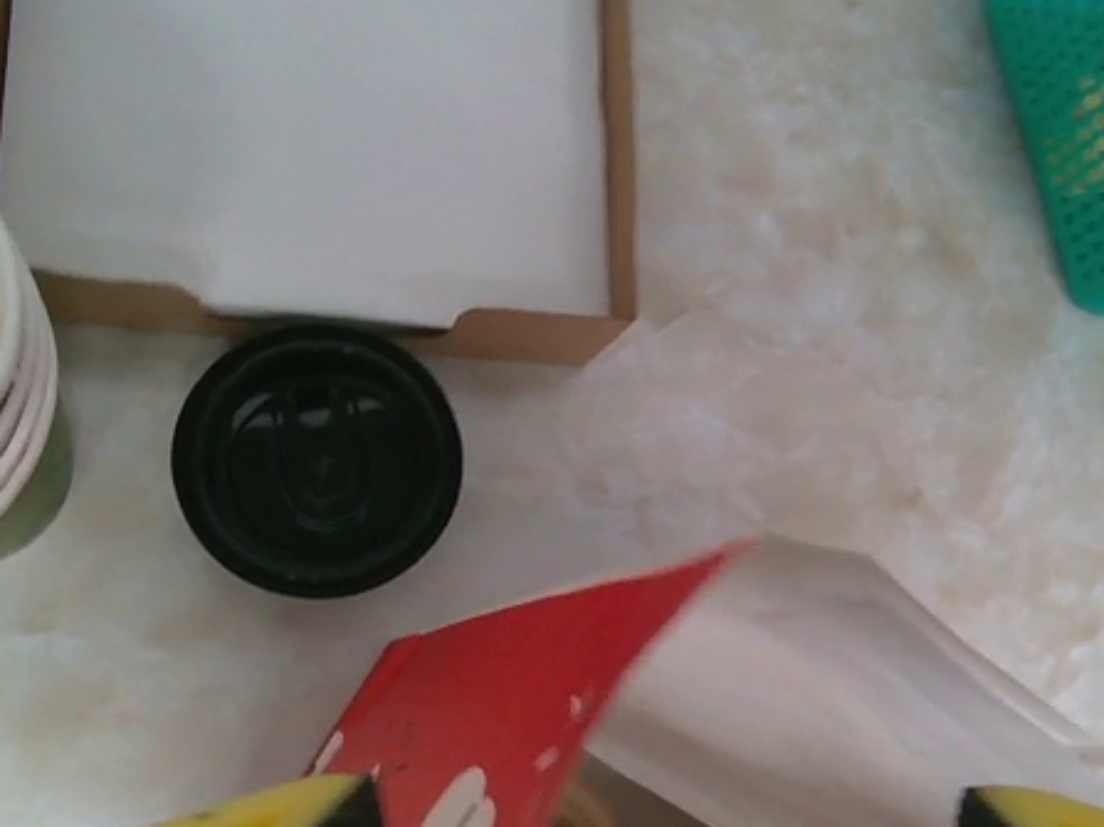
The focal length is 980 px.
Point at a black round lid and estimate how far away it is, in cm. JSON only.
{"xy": [314, 440], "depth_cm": 32.8}
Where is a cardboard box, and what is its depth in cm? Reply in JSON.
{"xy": [144, 307], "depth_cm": 30.8}
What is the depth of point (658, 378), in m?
0.408
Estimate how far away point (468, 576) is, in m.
0.362
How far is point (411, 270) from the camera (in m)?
0.344
